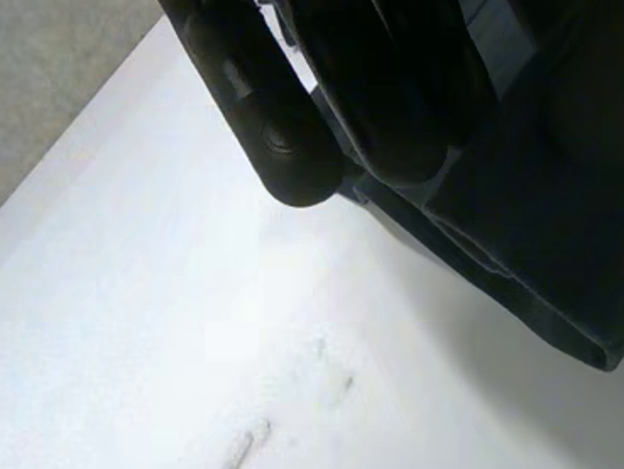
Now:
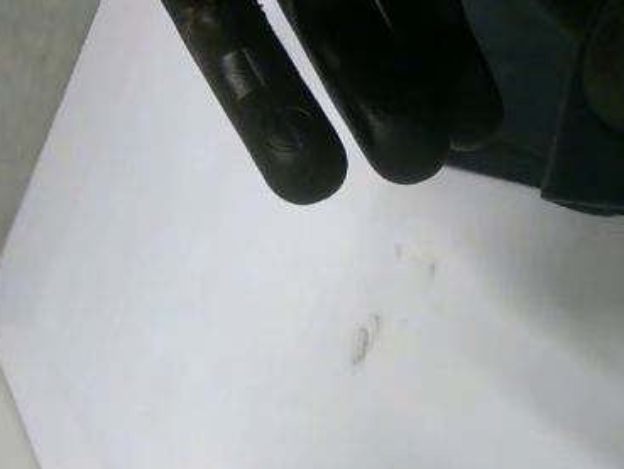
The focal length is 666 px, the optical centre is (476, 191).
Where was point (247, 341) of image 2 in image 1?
[134, 404]
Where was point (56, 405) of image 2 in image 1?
out of view
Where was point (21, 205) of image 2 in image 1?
[15, 190]
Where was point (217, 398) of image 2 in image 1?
[78, 463]
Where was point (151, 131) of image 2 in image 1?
[148, 145]
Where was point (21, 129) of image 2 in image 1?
[42, 115]
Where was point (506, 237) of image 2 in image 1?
[442, 369]
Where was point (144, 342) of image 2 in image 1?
[45, 370]
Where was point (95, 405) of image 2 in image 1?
out of view
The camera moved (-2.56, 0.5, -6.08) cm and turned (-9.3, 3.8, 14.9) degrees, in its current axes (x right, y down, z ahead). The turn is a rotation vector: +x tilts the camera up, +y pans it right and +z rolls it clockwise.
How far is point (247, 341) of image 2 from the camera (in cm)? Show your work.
Same point in image 1: (134, 404)
Lens distortion: small
Corrected for the turn = (134, 404) rotated by (9.3, -3.8, -14.9) degrees = (147, 380)
Parallax in x = 147 - 247 = -100 px
Pixels from centre = 147 - 476 = -329 px
Depth = (focal length * move right - pixels from centre * move ahead) / parallax = (666 * (-2.56) - (-329) * (-6.08)) / (-100) = (-1704.96 - 2000.32) / (-100) = -3705.28 / (-100) = 37.1 cm
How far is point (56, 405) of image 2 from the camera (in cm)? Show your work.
Same point in image 1: out of view, so can't triangulate
Depth ~ 51.8 cm
